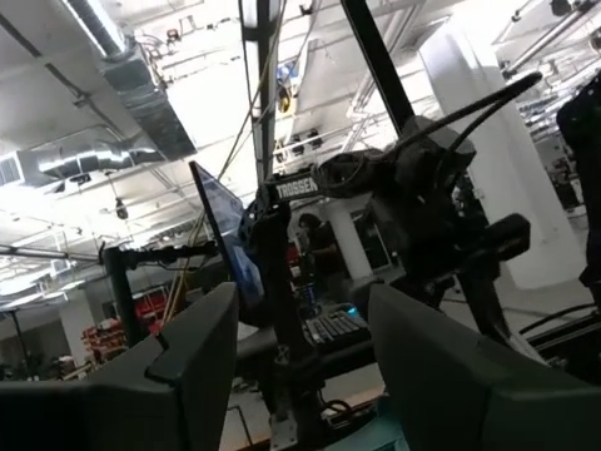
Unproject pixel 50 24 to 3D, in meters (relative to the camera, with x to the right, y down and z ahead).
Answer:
(-1.606, -1.293, 2.471)

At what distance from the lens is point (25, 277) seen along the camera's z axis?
4.678 m

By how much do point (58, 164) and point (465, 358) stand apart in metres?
3.952

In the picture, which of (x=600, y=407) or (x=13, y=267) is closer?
(x=600, y=407)

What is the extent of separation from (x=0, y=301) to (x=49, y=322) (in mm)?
632

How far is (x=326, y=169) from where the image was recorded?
52.8 cm

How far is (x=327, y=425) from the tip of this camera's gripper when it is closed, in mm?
723

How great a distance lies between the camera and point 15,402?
0.033 metres

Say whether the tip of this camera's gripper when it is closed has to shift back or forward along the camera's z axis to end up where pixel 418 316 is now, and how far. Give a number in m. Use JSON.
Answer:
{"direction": "back", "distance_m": 0.024}

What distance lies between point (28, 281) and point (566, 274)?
575.1 cm

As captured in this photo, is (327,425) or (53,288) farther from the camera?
(53,288)

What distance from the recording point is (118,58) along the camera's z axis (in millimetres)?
2427

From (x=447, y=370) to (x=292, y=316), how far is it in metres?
0.651

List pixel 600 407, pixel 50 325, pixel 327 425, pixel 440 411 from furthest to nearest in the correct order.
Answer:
pixel 50 325
pixel 327 425
pixel 440 411
pixel 600 407

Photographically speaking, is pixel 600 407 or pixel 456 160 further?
pixel 456 160

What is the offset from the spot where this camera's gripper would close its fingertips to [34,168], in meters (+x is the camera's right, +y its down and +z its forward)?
(-2.279, -0.509, 3.168)

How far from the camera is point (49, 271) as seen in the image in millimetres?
4778

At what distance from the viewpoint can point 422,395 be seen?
0.079 metres

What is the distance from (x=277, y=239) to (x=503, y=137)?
3557 millimetres

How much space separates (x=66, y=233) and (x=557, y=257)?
521.3 cm

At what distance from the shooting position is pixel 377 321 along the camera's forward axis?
0.100 metres

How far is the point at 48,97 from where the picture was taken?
302.1cm

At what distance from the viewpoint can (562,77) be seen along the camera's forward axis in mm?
4965

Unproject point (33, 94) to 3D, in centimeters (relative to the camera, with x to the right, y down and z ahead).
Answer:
(-205.7, -100.7, 294.5)

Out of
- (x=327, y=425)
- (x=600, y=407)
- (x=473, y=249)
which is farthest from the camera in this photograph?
(x=327, y=425)

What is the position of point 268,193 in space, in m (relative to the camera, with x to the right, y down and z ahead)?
(-0.053, -0.051, 0.654)

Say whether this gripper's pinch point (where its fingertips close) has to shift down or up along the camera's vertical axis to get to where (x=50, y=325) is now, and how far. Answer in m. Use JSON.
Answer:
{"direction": "down", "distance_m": 1.182}
